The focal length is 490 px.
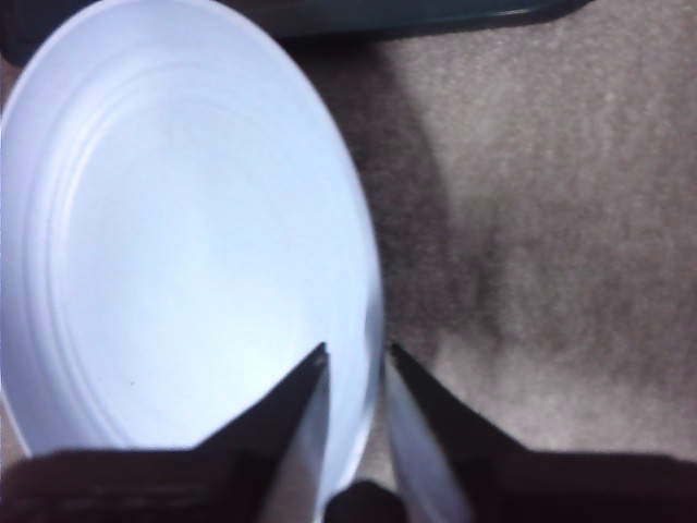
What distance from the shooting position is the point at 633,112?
11.9 cm

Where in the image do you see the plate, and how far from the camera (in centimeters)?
(162, 239), 18.5 centimeters

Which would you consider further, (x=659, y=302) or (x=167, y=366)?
(x=167, y=366)

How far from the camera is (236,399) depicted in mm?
173

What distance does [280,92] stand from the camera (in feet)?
0.480

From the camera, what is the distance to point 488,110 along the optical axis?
135mm

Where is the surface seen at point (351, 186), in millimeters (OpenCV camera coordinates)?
(-2, -20, 137)

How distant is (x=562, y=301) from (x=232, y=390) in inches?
4.46

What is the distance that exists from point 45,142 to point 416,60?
15.1 centimetres

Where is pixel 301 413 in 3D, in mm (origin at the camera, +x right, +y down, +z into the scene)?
(-10, 29, 92)

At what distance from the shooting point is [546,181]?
0.424ft

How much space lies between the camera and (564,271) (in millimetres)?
128

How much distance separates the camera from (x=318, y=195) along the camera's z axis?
0.489 feet

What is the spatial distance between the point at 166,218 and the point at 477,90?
119mm

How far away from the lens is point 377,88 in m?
0.150

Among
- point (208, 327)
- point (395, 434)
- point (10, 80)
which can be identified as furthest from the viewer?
point (10, 80)

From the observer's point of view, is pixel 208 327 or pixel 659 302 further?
pixel 208 327

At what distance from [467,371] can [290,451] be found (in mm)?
73
